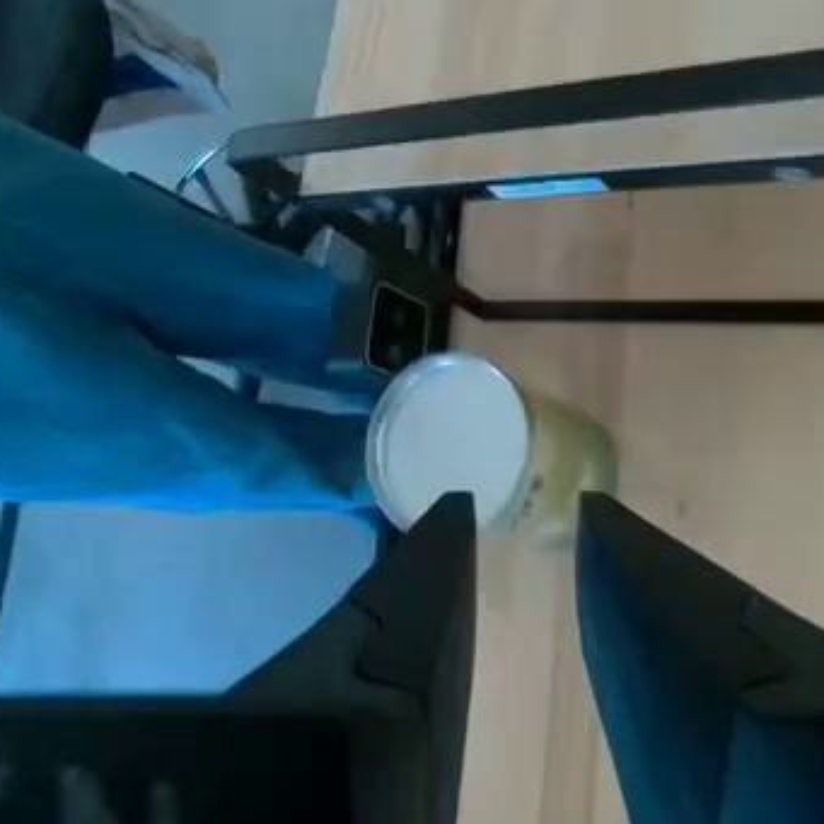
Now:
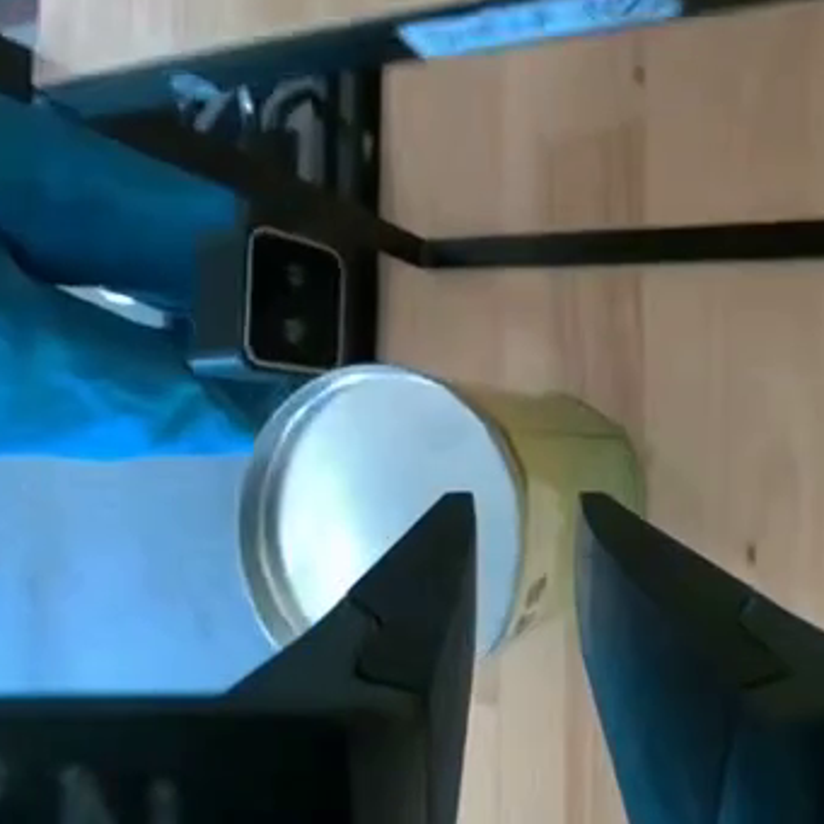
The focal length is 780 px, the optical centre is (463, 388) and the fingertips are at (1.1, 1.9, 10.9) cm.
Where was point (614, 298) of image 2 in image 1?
[607, 344]
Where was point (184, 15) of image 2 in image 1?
[384, 172]
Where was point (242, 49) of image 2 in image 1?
[411, 188]
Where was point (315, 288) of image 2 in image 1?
[409, 327]
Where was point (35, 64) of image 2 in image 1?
[301, 186]
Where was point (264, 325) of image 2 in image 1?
[377, 346]
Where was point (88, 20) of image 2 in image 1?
[333, 169]
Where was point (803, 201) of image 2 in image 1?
[727, 289]
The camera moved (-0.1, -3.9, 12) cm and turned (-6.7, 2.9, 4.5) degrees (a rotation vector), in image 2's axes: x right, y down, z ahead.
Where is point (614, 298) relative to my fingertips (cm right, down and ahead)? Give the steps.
In image 1: (607, 344)
Lens distortion: small
With the camera's turn undone = (607, 344) rotated by (6.7, -2.9, -4.5) degrees = (561, 242)
Shift in y = 242 - 298 = -56 px
Pixels from centre = 242 - 388 = -146 px
Depth = (focal length * move down - pixels from centre * move ahead) / shift = (780 * (-3.9) - (-146) * 12) / (-56) = (-3042 - (-1752)) / (-56) = -1290 / (-56) = 23.0 cm
Right of the camera = (x - centre x) * depth / focal length = (614 - 463) * 23.0 / 780 = 4.5 cm
Down from the camera = (y - centre y) * depth / focal length = (298 - 388) * 23.0 / 780 = -2.7 cm
Offset = (right, down, depth) - fingertips = (4.5, -2.7, 23.0) - (1.1, 1.9, 10.9) = (3.4, -4.6, 12.1) cm
If I closed now, would that point be between the fingertips? no
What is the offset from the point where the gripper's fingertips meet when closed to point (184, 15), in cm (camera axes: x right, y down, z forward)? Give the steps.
In image 1: (384, 172)
Lens distortion: small
With the camera's turn undone = (384, 172) rotated by (6.7, -2.9, -4.5) degrees = (319, 77)
Shift in x = 319 - 184 = 135 px
Pixels from centre = 319 - 463 = -144 px
Depth = (focal length * move right - pixels from centre * move ahead) / shift = (780 * (-0.1) - (-144) * 12) / 135 = (-78 - (-1728)) / 135 = 1650 / 135 = 12.2 cm
Right of the camera = (x - centre x) * depth / focal length = (184 - 463) * 12.2 / 780 = -4.4 cm
Down from the camera = (y - centre y) * depth / focal length = (15 - 388) * 12.2 / 780 = -5.8 cm
Offset = (right, down, depth) - fingertips = (-4.4, -5.8, 12.2) - (1.1, 1.9, 10.9) = (-5.5, -7.7, 1.3) cm
If I closed now, would that point be between the fingertips? no
